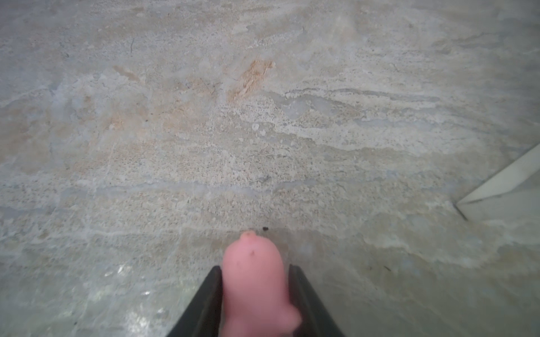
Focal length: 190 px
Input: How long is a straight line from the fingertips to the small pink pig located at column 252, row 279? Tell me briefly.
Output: About 0.02 metres from the small pink pig located at column 252, row 279.
